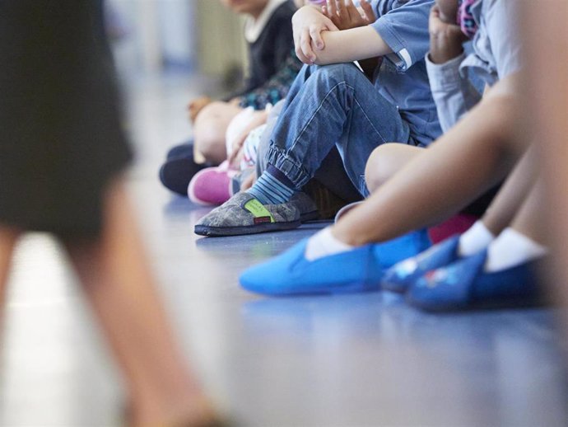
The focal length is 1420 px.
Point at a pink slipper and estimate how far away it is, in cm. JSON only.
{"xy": [211, 185], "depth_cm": 247.4}
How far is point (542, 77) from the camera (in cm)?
105.5
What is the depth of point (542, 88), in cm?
105.6
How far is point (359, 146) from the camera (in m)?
2.08
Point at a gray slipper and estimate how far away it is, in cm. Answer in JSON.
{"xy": [255, 216], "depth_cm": 210.9}
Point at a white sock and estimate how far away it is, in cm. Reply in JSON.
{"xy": [512, 251], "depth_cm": 149.1}
